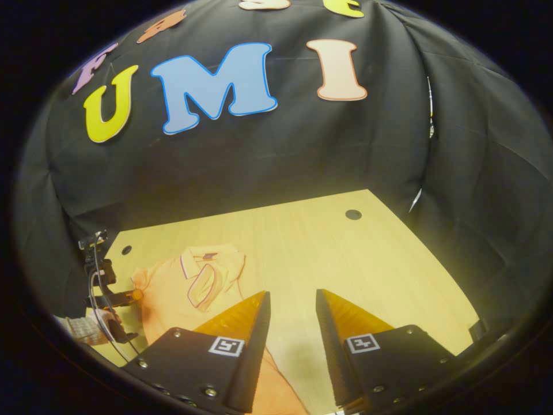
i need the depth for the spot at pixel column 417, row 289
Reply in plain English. It's 267 millimetres away.
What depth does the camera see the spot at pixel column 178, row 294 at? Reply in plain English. It's about 354 millimetres away.
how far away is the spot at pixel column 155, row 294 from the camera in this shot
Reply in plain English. About 353 millimetres from the camera.
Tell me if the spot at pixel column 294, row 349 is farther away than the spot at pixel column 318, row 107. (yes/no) no
